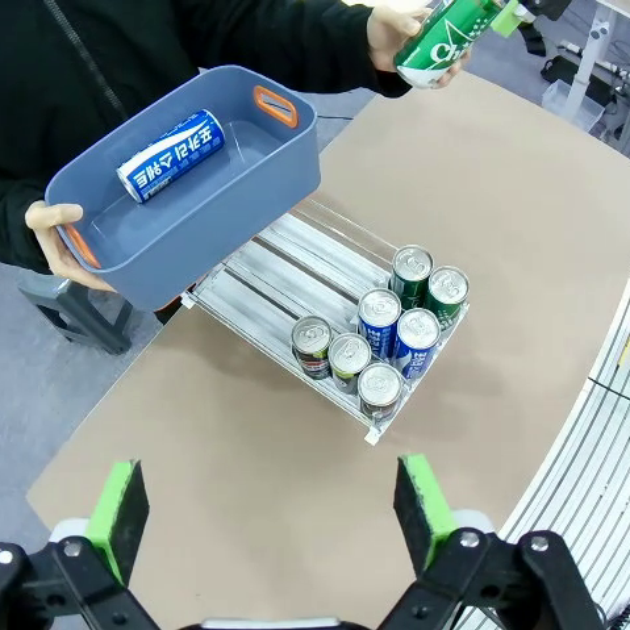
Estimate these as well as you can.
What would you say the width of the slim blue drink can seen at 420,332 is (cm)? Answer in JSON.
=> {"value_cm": 4.5}
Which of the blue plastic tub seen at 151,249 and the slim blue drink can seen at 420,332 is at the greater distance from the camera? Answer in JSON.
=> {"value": "slim blue drink can"}
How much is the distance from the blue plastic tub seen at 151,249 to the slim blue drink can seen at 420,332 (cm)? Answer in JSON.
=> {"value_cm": 31.5}
